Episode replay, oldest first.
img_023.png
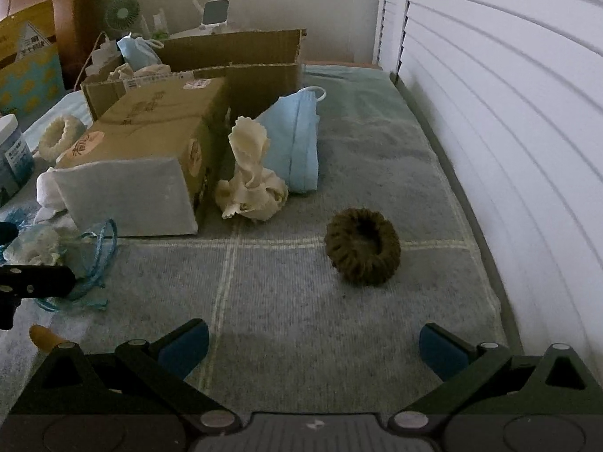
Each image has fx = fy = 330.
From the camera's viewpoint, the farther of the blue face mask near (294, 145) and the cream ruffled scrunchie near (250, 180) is the blue face mask.
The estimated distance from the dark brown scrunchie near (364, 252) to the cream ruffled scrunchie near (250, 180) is 0.07 m.
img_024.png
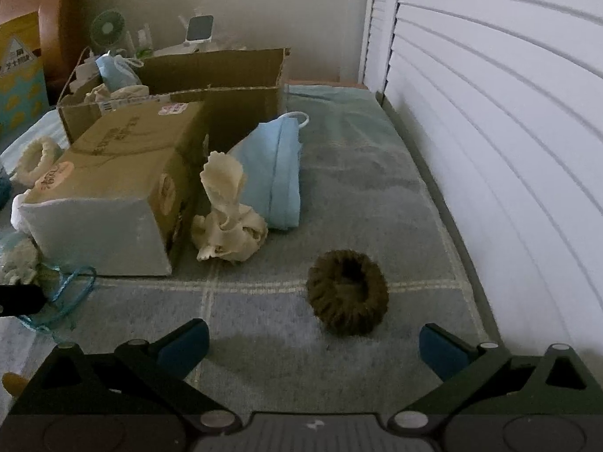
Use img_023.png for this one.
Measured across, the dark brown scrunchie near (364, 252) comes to 0.04 m.
